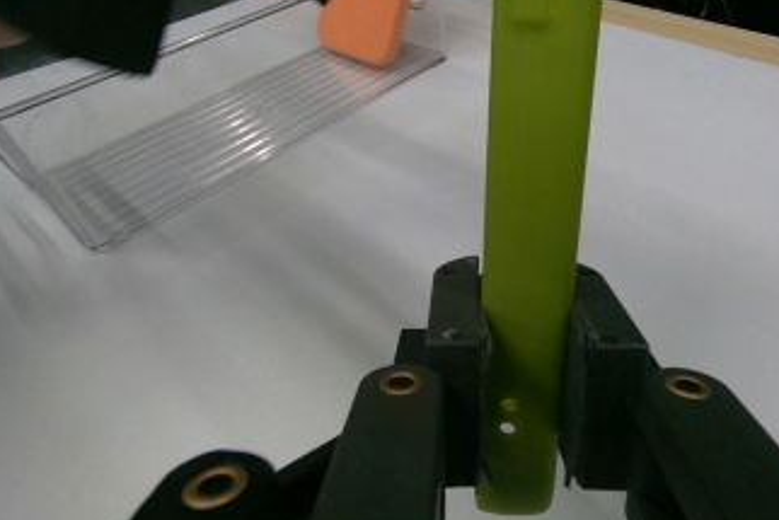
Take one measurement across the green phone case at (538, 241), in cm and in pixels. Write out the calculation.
Real size ≈ 1.4 cm
Opposite edges: (484, 239), (576, 244)
Size in pixels = √((576 − 484)² + (244 − 239)²) = 92 px
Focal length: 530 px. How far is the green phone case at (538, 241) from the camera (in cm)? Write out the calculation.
Depth = focal length × real size / size in pixels = 530 × 1.4 / 92 = 8.1 cm
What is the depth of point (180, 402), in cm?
18.9
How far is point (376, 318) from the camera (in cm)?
21.1
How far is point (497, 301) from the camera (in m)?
0.083
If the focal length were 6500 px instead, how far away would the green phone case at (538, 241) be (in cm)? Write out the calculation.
Depth = focal length × real size / size in pixels = 6500 × 1.4 / 92 = 98.9 cm
